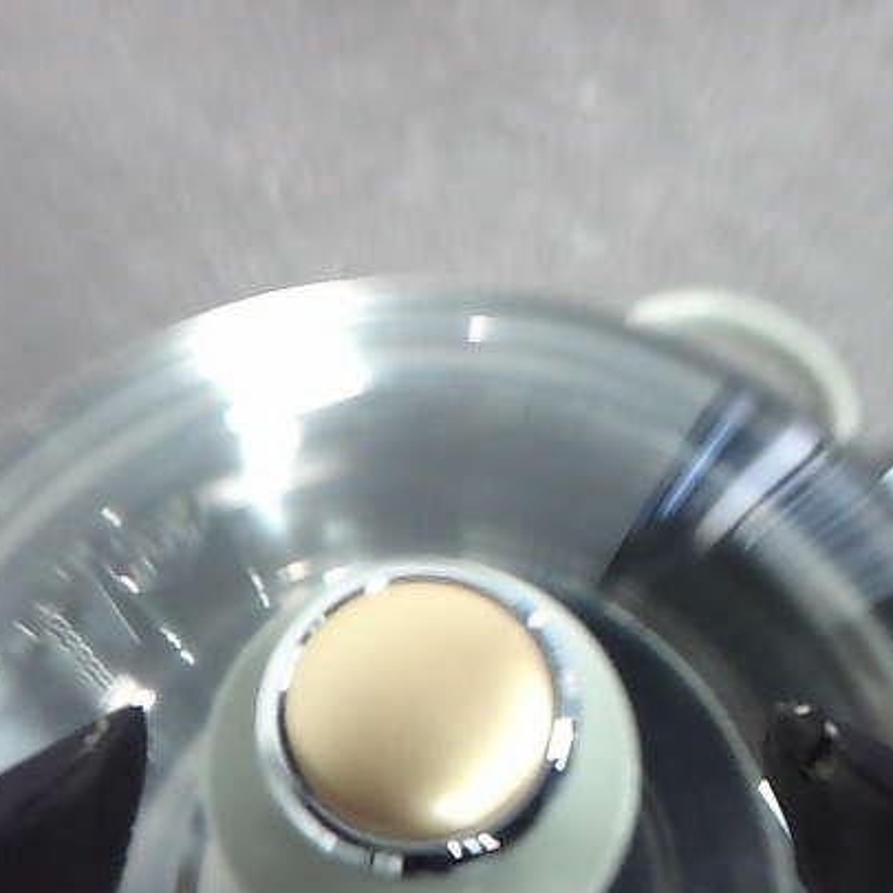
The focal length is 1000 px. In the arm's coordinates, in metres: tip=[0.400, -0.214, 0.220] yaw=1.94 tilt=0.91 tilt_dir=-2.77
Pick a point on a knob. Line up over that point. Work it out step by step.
Knob: pixel (424, 772)
Going straight down, the gripper lands at: (462, 750)
Gap right in the image ≈ -0.005 m
Gap up in the image ≈ -0.002 m
Image right, in the arm's axes = (cos(yaw), sin(yaw)) = (cos(1.94), sin(1.94)) = (-0.361, 0.933)
Image up, in the arm's axes = (-sin(yaw), cos(yaw)) = (-0.933, -0.361)
Move = gap right · image right + gap up · image up = -0.005 · (-0.361, 0.933) + (-0.002) · (-0.933, -0.361) = (0.004, -0.004) m
Goal = tip + move = (0.400, -0.214) + (0.004, -0.004) = (0.404, -0.218) m
Distance to move = √(0.004² + (-0.004)²) = 0.006 m
Lined up before the move (within 0.02 m)? 0.006 < 0.02, so yes
